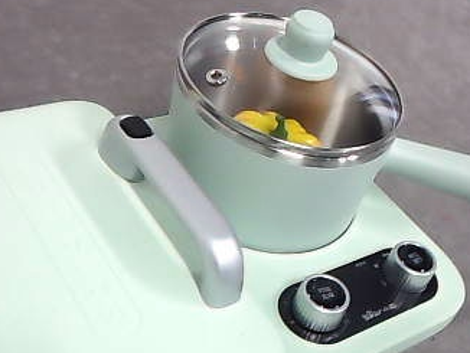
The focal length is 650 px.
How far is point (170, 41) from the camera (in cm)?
71.2
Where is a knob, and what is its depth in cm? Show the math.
Pixel: (320, 298)
Edges: (311, 330), (329, 276)
Apparent span = sqrt((329 - 311)**2 + (330 - 276)**2) = 57 px
Real span ~ 3.7 cm
Depth = focal length * real span / apparent span = 650 * 3.7 / 57 = 42.2 cm
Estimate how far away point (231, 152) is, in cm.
40.0
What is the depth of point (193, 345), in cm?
34.4
